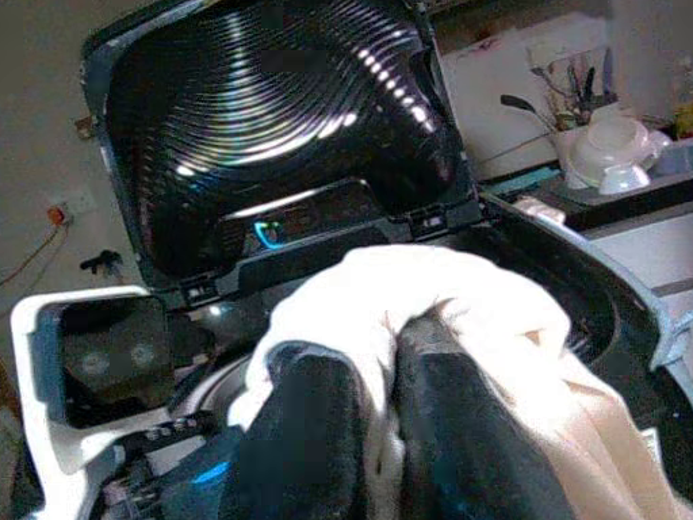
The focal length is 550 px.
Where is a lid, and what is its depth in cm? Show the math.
Pixel: (274, 115)
Edges: (103, 153), (436, 60)
Apparent span = √((436 - 103)² + (153 - 60)²) = 346 px
True span ≈ 49.6 cm
Depth = focal length · true span / apparent span = 550 · 49.6 / 346 = 78.8 cm
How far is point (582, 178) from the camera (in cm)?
130.3
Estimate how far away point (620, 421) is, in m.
0.107
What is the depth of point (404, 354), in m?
0.084
